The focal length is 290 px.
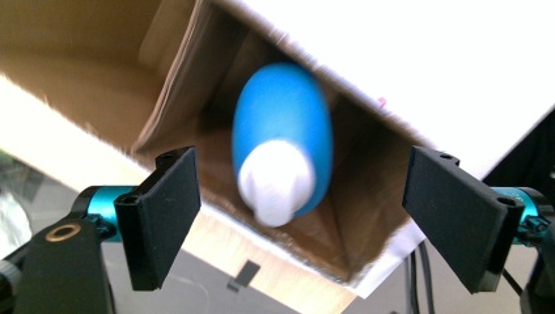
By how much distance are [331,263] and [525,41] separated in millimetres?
284

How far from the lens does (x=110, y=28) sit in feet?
0.809

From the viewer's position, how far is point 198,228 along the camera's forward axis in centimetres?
37.8

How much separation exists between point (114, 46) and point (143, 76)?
0.113 feet

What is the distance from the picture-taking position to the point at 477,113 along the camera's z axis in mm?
295

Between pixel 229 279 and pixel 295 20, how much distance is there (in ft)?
1.256

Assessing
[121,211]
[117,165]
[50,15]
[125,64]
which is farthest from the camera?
[117,165]

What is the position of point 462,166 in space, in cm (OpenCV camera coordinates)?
(20.5, 1.1, 31.3)

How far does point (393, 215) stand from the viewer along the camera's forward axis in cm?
18.0

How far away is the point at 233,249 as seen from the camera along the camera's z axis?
15.42 inches

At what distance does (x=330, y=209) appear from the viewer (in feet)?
0.840

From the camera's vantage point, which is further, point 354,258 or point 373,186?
point 373,186

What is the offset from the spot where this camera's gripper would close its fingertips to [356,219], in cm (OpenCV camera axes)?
(5.1, 4.0, 10.5)

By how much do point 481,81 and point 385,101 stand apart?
9.5cm

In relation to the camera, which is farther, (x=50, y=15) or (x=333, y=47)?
(x=333, y=47)

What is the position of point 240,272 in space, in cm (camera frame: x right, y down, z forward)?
(-5.4, 16.7, 40.9)

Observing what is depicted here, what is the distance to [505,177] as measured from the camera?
0.391 meters

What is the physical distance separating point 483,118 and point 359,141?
0.131 m

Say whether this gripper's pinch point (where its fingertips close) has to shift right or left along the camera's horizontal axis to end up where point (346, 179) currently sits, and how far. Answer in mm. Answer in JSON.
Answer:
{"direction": "right", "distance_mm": 58}

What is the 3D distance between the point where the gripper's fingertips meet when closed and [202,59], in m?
0.127

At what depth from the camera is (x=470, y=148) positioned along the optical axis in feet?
1.007

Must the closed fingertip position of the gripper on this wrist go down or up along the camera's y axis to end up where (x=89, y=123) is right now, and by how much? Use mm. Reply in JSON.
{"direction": "up", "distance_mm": 29}

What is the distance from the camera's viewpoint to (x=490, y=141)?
303 millimetres

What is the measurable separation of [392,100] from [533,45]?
137 mm

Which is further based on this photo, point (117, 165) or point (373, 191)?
point (117, 165)

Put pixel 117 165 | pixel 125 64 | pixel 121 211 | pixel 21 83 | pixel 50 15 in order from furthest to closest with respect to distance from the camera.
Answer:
pixel 117 165, pixel 125 64, pixel 50 15, pixel 21 83, pixel 121 211

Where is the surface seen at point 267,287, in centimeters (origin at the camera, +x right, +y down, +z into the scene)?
(-1.5, 19.1, 41.5)
